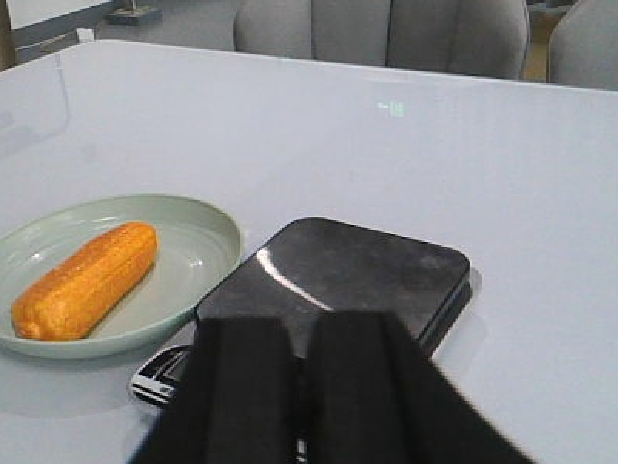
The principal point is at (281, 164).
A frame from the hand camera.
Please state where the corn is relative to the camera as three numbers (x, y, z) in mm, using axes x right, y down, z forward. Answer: (-136, 88, 476)
